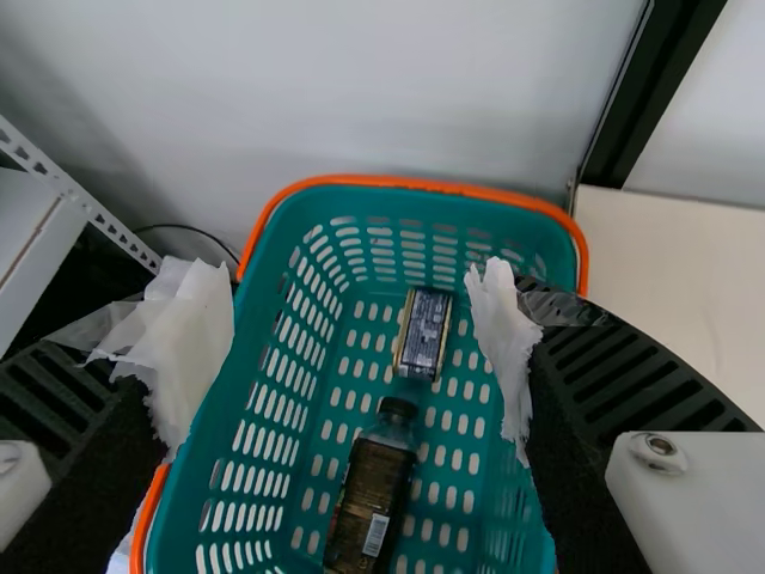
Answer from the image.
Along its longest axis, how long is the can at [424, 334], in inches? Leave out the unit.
4

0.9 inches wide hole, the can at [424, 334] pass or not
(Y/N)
N

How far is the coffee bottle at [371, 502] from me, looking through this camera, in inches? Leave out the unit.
17

